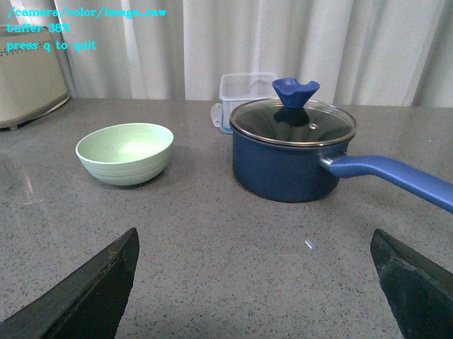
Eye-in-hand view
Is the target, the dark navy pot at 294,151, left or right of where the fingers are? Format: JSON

{"result": "right"}

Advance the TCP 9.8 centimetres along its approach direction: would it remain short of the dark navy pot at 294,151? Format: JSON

{"result": true}

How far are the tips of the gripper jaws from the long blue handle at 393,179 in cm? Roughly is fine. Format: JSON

{"result_cm": 21}

